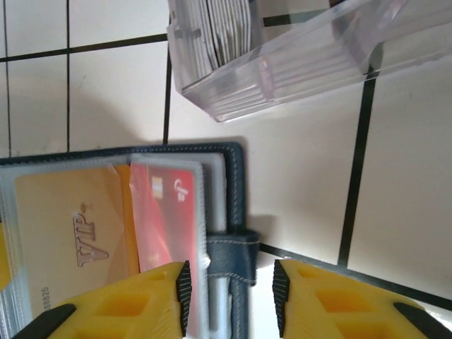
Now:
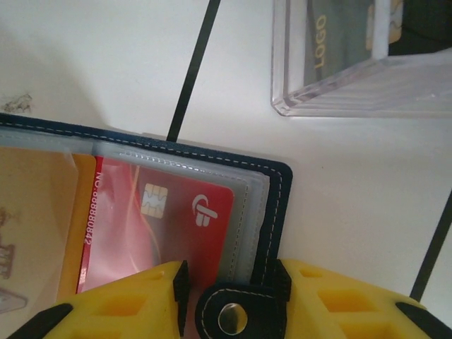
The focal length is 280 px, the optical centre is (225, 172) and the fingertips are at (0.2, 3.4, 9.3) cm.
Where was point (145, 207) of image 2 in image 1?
[154, 193]
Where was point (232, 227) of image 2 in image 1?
[197, 198]
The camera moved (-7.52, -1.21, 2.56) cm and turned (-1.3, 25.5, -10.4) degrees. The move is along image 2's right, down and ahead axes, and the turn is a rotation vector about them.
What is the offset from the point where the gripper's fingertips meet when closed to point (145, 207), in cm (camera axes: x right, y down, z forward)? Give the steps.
In image 1: (154, 193)
Lens distortion: small
Corrected for the turn = (154, 193) rotated by (1.3, -25.5, 10.4) degrees = (-10, 161)
Disparity in x = -10 - 145 = -155 px
Pixels from centre = -10 - 225 = -235 px
Depth = (focal length * move right - pixels from centre * move ahead) / disparity = (280 * (-7.52) - (-235) * 2.56) / (-155) = (-2105.6 - (-601.6)) / (-155) = -1504 / (-155) = 9.7 cm
Right of the camera = (x - centre x) * depth / focal length = (145 - 225) * 9.7 / 280 = -2.8 cm
Down from the camera = (y - centre y) * depth / focal length = (207 - 172) * 9.7 / 280 = 1.2 cm
Offset = (right, down, depth) - fingertips = (-2.8, 1.2, 9.7) - (0.2, 3.4, 9.3) = (-3.0, -2.2, 0.4) cm
Between the fingers? no
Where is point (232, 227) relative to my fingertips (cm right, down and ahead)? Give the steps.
In image 1: (197, 198)
Lens distortion: small
Corrected for the turn = (197, 198) rotated by (1.3, -25.5, 10.4) degrees = (52, 176)
Disparity in x = 52 - 232 = -180 px
Pixels from centre = 52 - 225 = -173 px
Depth = (focal length * move right - pixels from centre * move ahead) / disparity = (280 * (-7.52) - (-173) * 2.56) / (-180) = (-2105.6 - (-442.88)) / (-180) = -1662.72 / (-180) = 9.2 cm
Right of the camera = (x - centre x) * depth / focal length = (232 - 225) * 9.2 / 280 = 0.2 cm
Down from the camera = (y - centre y) * depth / focal length = (227 - 172) * 9.2 / 280 = 1.8 cm
Offset = (right, down, depth) - fingertips = (0.2, 1.8, 9.2) - (0.2, 3.4, 9.3) = (0.0, -1.6, -0.1) cm
Between the fingers? maybe
